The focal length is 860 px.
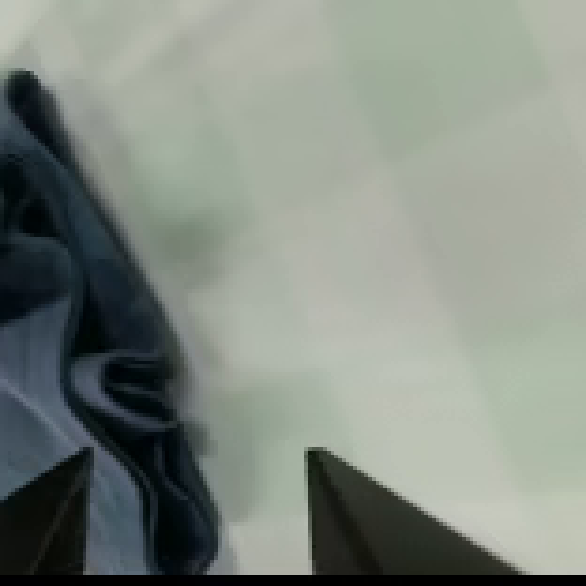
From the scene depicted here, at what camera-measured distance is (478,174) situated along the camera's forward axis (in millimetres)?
205

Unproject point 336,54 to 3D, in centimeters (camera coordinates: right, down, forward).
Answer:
(1.0, -5.9, 21.7)

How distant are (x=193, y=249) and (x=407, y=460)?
0.09 m

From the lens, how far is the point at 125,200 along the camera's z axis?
0.28 meters

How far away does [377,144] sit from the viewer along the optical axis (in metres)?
0.22

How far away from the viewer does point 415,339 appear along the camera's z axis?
227mm

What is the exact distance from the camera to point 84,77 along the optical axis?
0.890 feet

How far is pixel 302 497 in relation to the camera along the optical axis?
267mm

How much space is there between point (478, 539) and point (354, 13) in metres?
0.14

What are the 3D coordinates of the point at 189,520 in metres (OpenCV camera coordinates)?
(-0.034, 0.076, 0.284)

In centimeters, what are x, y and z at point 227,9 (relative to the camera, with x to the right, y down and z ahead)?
(-1.8, -7.6, 23.2)

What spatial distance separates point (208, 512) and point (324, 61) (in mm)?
154

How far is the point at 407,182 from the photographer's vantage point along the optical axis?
0.22 meters

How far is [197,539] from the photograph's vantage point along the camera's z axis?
0.29 meters

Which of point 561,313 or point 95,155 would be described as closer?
point 561,313

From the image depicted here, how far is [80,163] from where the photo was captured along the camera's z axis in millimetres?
283

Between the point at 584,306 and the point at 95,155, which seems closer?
the point at 584,306

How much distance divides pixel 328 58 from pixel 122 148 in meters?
0.08

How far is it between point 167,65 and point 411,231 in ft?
0.29

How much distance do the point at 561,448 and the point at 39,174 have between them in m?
0.18
